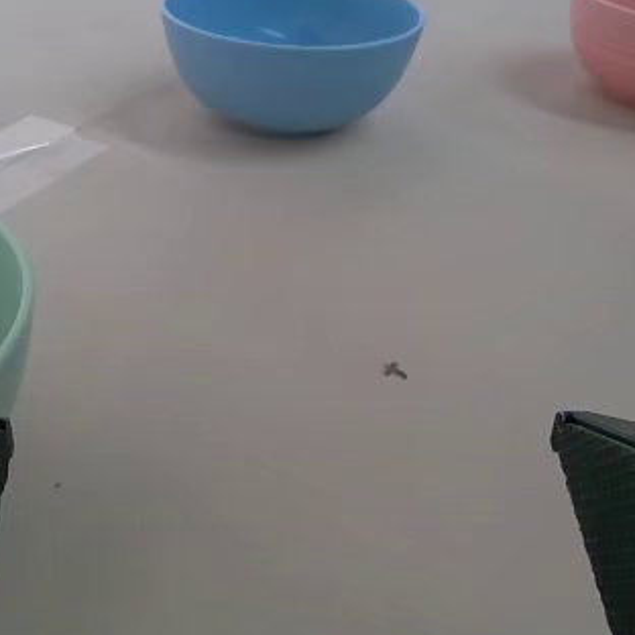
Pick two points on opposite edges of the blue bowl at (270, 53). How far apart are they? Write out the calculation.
Physical size ≈ 11.2 cm
Endpoints: (174, 53), (412, 53)
Size in pixels = 412 − 174 = 238 px
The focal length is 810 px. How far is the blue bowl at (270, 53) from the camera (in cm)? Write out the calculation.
Depth = focal length × physical size ÷ size in pixels = 810 × 11.2 ÷ 238 = 38.1 cm
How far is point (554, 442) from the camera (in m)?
0.104
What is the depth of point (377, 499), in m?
0.222
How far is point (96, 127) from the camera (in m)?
0.421
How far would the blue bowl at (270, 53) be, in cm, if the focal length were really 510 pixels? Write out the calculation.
Depth = focal length × physical size ÷ size in pixels = 510 × 11.2 ÷ 238 = 24.0 cm
